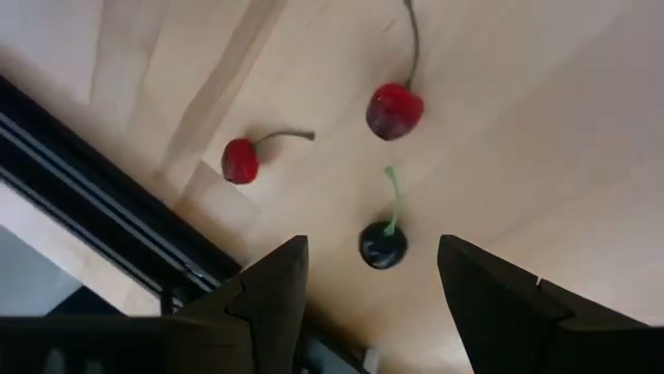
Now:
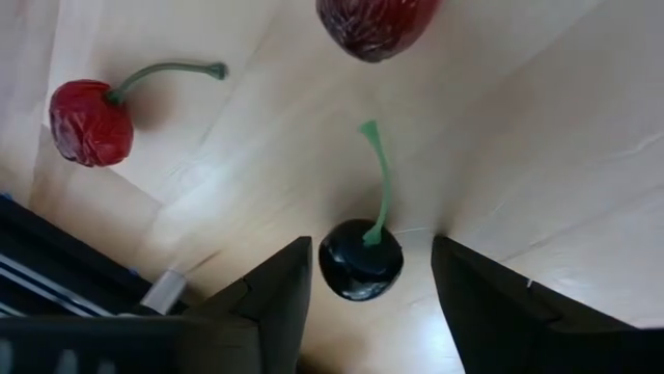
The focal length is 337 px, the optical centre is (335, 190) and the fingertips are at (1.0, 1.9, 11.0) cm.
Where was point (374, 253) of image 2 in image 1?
[389, 240]
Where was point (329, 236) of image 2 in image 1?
[361, 232]
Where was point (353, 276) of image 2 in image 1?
[377, 254]
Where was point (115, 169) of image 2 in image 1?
[238, 188]
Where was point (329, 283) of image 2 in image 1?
[362, 258]
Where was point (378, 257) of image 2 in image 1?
[392, 242]
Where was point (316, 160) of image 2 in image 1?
[357, 188]
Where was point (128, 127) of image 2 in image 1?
[256, 163]
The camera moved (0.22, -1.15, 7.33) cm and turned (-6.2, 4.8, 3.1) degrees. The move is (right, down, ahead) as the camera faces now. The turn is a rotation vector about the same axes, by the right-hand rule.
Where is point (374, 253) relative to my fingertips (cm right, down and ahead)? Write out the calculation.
In image 1: (389, 240)
Lens distortion: small
Without the rotation = (389, 240) rotated by (6.2, -4.8, -3.1) degrees = (362, 201)
Disparity in y = 201 − 253 = -52 px
Pixels from centre = 201 − 190 = 11 px
Depth = (focal length × move down − pixels from centre × move ahead) ÷ disparity = (337 × (-1.15) − 11 × 7.33) ÷ (-52) = (-387.55 − 80.63) ÷ (-52) = -468.18 ÷ (-52) = 9.0 cm
Right of the camera = (x − centre x) × depth ÷ focal length = (374 − 335) × 9.0 ÷ 337 = 1.0 cm
Down from the camera = (y − centre y) × depth ÷ focal length = (253 − 190) × 9.0 ÷ 337 = 1.7 cm
Offset = (right, down, depth) − fingertips = (1.0, 1.7, 9.0) − (1.0, 1.9, 11.0) = (0.0, -0.2, -2.0) cm
Would closing now pinch that exact spot? yes
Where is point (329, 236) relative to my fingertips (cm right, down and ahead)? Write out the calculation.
In image 1: (361, 232)
Lens distortion: small
Without the rotation = (361, 232) rotated by (6.2, -4.8, -3.1) degrees = (334, 195)
Disparity in y = 195 − 236 = -41 px
Pixels from centre = 195 − 190 = 5 px
Depth = (focal length × move down − pixels from centre × move ahead) ÷ disparity = (337 × (-1.15) − 5 × 7.33) ÷ (-41) = (-387.55 − 36.65) ÷ (-41) = -424.2 ÷ (-41) = 10.3 cm
Right of the camera = (x − centre x) × depth ÷ focal length = (329 − 335) × 10.3 ÷ 337 = -0.2 cm
Down from the camera = (y − centre y) × depth ÷ focal length = (236 − 190) × 10.3 ÷ 337 = 1.4 cm
Offset = (right, down, depth) − fingertips = (-0.2, 1.4, 10.3) − (1.0, 1.9, 11.0) = (-1.2, -0.5, -0.7) cm
Would closing now pinch that exact spot? yes
